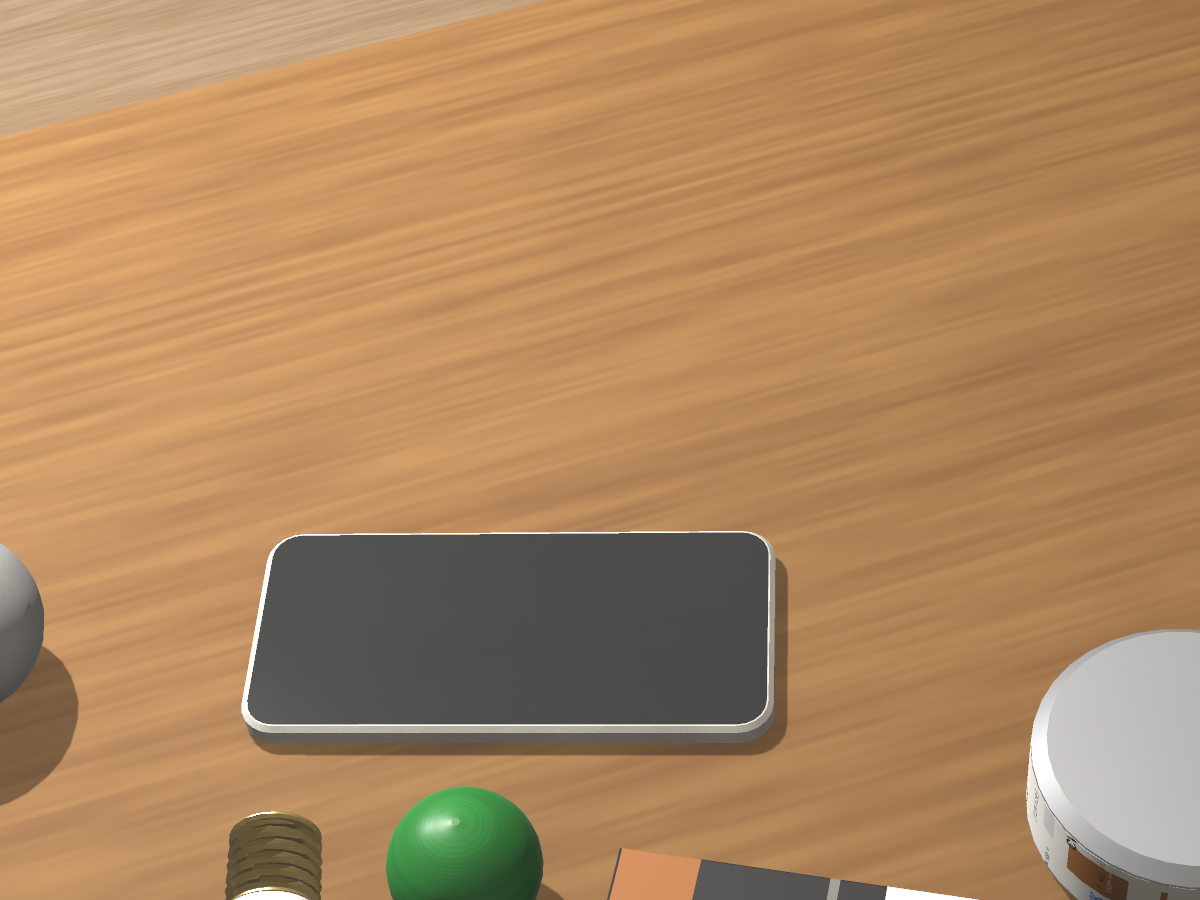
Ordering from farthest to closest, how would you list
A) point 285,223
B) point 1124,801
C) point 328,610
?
point 285,223
point 328,610
point 1124,801

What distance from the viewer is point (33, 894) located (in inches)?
28.83

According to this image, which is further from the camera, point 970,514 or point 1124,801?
point 970,514

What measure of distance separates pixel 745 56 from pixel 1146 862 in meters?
0.39

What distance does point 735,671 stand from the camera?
0.76 metres

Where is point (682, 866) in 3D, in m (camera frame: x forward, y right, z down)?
(0.678, 0.022, 0.109)

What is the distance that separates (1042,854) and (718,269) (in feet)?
0.84

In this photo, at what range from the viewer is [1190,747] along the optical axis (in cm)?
69.4

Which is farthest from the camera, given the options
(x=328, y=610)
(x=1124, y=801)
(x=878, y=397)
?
(x=878, y=397)

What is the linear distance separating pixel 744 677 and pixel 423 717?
95mm

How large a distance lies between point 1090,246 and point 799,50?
5.73 inches

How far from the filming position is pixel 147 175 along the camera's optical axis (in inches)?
36.83

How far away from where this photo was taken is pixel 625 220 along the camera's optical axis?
2.955 ft

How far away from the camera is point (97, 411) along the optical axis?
85.8 centimetres

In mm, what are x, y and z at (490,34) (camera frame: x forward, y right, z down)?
(975, -41, -157)

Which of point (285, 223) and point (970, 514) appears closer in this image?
point (970, 514)

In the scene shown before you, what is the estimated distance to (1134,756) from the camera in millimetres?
694

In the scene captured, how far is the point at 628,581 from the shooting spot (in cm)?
78.2

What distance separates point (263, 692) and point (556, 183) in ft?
0.79

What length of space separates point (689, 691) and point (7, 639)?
0.651 feet

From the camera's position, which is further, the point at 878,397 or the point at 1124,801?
the point at 878,397

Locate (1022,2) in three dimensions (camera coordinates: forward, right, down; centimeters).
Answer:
(96.4, 15.8, -16.7)

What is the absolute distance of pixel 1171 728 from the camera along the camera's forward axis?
69.9cm
